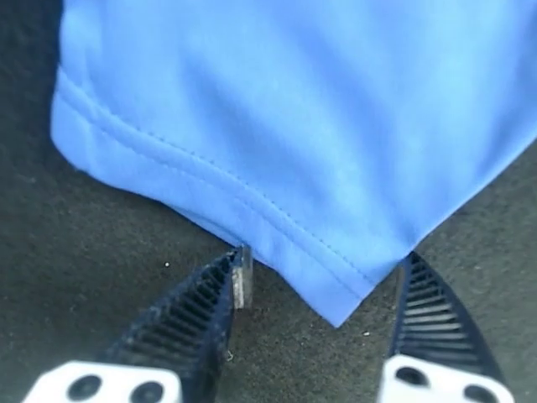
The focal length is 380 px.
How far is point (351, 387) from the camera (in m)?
0.166
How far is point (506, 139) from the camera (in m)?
0.109
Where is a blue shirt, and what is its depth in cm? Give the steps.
Location: (294, 110)
Endpoints: (71, 163), (509, 163)
Size in pixels = 509 - 71 = 438 px
Physical size ≈ 13.0 cm
Distance from the camera = focal length × physical size / size in pixels = 380 × 13.0 / 438 = 11.3 cm
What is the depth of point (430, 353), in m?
0.083
